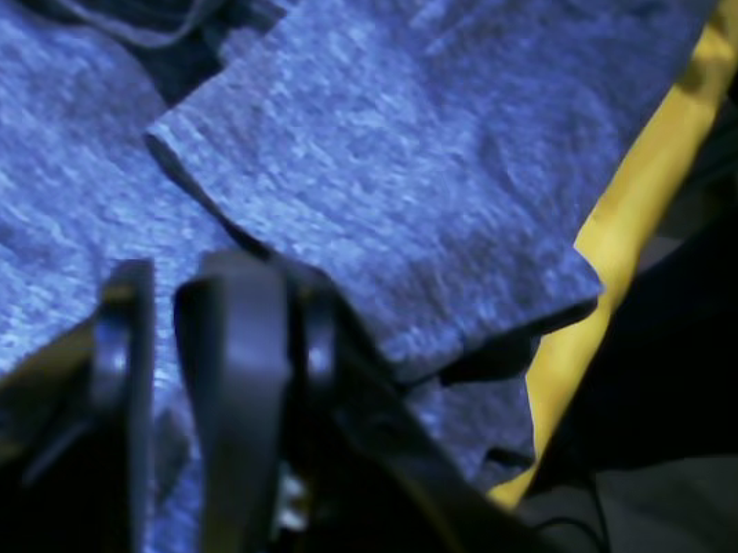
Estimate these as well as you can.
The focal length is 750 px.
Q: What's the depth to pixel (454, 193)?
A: Roughly 7 inches
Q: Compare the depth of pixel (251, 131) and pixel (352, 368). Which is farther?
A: Pixel (251, 131)
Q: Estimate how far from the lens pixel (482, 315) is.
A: Roughly 7 inches
